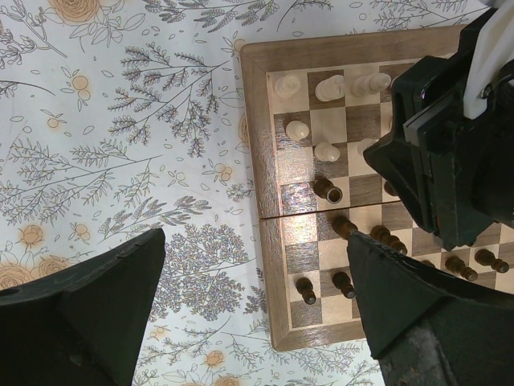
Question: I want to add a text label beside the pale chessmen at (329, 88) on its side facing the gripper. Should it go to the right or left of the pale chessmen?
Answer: left

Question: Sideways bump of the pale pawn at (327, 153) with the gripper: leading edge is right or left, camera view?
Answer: right

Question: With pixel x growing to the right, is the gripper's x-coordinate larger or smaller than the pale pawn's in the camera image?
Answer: smaller

